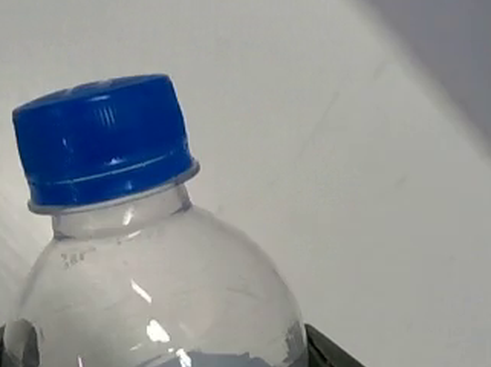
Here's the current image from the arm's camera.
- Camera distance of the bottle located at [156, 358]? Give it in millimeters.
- 97 millimetres
